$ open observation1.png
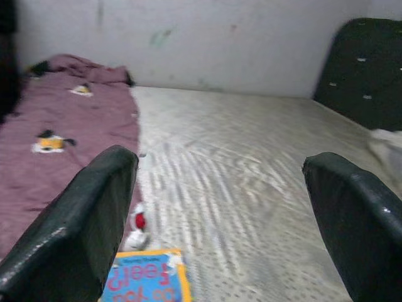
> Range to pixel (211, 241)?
58.1 centimetres
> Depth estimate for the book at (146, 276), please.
46.6 centimetres
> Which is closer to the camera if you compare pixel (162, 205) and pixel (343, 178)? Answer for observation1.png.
pixel (343, 178)
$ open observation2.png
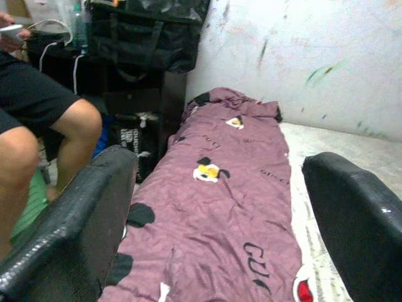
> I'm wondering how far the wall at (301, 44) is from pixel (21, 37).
121.0 centimetres
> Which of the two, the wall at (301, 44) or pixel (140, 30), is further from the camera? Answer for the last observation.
the wall at (301, 44)
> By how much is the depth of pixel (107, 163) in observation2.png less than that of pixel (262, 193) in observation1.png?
69.5 centimetres
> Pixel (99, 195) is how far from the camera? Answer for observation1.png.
6.6 centimetres
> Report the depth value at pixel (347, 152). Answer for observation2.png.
115.0 centimetres
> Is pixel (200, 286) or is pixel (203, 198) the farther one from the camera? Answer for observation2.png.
pixel (203, 198)
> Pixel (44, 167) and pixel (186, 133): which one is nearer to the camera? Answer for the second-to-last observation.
pixel (44, 167)
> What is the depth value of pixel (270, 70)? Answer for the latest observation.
138.0 centimetres
